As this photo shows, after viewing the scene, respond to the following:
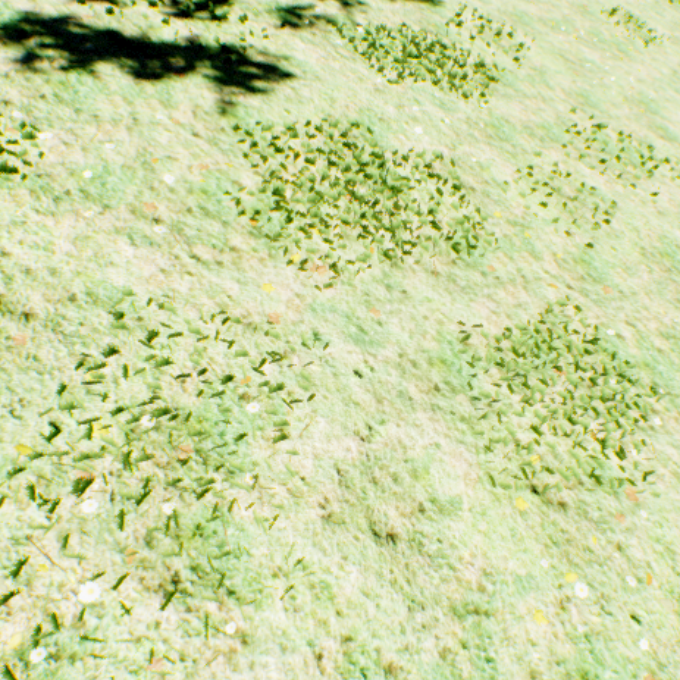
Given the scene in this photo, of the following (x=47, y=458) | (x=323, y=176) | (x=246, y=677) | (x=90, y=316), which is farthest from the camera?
(x=323, y=176)

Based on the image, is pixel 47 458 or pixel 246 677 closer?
pixel 246 677

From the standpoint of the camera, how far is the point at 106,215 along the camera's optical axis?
406 cm

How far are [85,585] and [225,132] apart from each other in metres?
4.13

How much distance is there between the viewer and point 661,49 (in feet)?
31.8

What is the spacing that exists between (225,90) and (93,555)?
15.4 feet

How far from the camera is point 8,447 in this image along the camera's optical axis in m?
2.90

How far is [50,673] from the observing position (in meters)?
2.32

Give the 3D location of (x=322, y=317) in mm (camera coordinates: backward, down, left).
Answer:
(-3894, -164, 125)

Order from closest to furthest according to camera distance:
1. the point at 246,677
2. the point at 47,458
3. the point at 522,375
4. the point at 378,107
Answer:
the point at 246,677
the point at 47,458
the point at 522,375
the point at 378,107

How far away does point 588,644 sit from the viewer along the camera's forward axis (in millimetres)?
2773

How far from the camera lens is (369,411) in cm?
347

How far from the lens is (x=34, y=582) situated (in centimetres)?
253

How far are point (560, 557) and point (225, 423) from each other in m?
2.52

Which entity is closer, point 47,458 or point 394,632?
point 394,632

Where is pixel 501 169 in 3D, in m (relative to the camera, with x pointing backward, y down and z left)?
(-5.73, -2.05, -1.99)

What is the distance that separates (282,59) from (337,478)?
518 centimetres

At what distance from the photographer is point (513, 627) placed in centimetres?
276

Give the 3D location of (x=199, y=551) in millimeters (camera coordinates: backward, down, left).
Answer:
(-2736, 1237, 807)

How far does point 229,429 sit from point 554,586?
2.45 metres

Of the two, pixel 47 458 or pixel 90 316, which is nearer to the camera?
pixel 47 458

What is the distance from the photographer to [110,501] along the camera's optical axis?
282 cm

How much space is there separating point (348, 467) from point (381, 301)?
1553mm
